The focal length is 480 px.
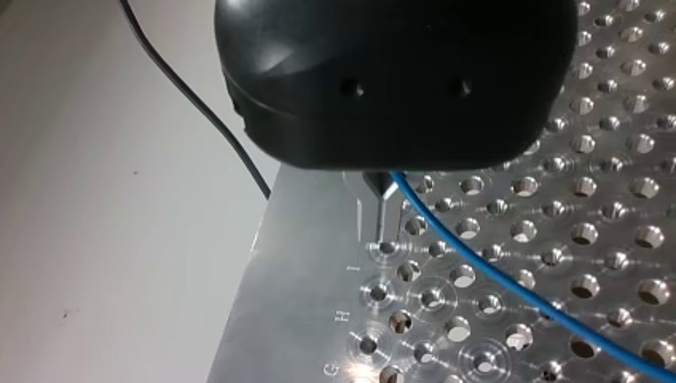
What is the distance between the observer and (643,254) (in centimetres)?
16.5

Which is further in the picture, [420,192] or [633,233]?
[420,192]

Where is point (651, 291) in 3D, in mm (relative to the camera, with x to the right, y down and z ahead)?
(101, 28, 159)

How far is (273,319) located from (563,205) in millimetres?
120

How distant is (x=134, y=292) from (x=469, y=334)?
0.788 metres

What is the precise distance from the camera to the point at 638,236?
0.171 m

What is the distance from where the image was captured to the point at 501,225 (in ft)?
0.608

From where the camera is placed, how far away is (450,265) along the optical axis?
0.600 ft

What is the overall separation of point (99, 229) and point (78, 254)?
60 mm

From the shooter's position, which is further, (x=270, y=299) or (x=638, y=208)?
(x=270, y=299)

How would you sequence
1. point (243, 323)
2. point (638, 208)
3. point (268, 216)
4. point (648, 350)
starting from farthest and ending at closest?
1. point (268, 216)
2. point (243, 323)
3. point (638, 208)
4. point (648, 350)

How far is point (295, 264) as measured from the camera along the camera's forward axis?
204 millimetres

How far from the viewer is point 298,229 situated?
0.213 metres

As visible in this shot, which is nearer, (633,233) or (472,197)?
(633,233)

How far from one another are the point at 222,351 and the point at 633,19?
228mm

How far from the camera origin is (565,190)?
0.185m

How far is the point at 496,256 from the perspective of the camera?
180 mm

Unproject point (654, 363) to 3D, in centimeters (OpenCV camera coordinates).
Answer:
(9.5, 4.8, 14.8)

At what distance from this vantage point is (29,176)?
1110 mm

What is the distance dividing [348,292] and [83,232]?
0.930 m

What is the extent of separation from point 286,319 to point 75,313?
2.722ft

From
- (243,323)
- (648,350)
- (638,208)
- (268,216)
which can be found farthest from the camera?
(268,216)

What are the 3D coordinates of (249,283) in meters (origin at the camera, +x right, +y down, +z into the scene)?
(-0.040, 0.033, 0.207)
